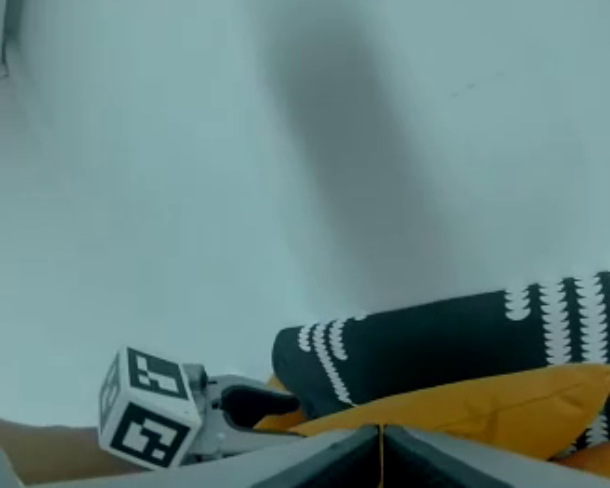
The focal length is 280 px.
Checking: how far is the surface at (x=592, y=369) from my camera right now? Measure in centimeters. A rough figure will do. Answer in a sentence. Answer: The range from the camera to the surface at (x=592, y=369) is 18 cm.
Between the surface at (x=268, y=246) and the surface at (x=238, y=54), which is nearer the lens? Answer in a sentence. Answer: In this photo, of the surface at (x=238, y=54) and the surface at (x=268, y=246), the one closer to the camera is the surface at (x=238, y=54).
Is the surface at (x=203, y=304) in front of the surface at (x=287, y=282), as seen from the camera? Answer: No.
Estimate the real-world distance between the surface at (x=592, y=369) and the surface at (x=203, y=304). Measure in centimeters. A rough figure will do. Answer in a sentence. Answer: The surface at (x=203, y=304) lies at a distance from the surface at (x=592, y=369) of about 120 cm.
What distance is the surface at (x=570, y=88) from the camera at? Measure in centimeters. A rough figure will do. Tell me briefly. Answer: The depth at the surface at (x=570, y=88) is 26 cm.
Is distance camera to the surface at (x=361, y=263) smaller than 80 cm? Answer: Yes.
Next, the distance between the surface at (x=570, y=88) and the surface at (x=361, y=263). Measure in centimeters. A rough figure will do. Answer in a sentence. Answer: Taking depth into account, the surface at (x=570, y=88) and the surface at (x=361, y=263) are 51 cm apart.
